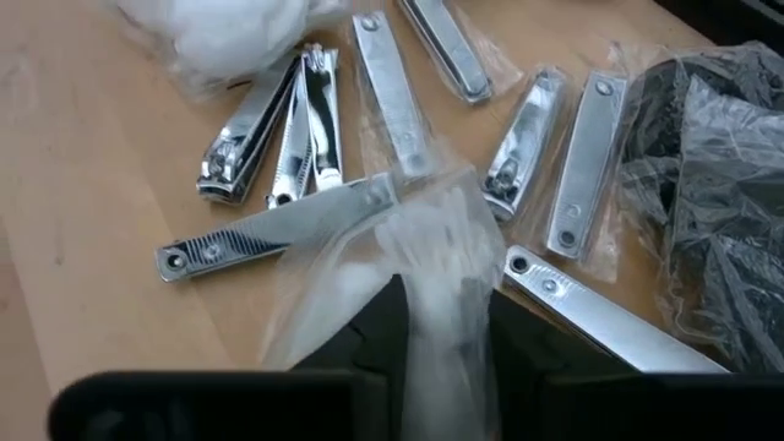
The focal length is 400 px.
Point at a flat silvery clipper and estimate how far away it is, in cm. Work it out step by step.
Location: (263, 230)
Endpoints: (158, 269), (394, 190)
Size in pixels = √((394 - 158)² + (269 - 190)²) = 249 px
True size ≈ 8.0 cm
Depth = focal length × true size / size in pixels = 400 × 8.0 / 249 = 12.9 cm
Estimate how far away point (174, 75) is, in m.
0.167
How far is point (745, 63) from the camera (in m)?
0.160
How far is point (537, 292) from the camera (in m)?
0.122
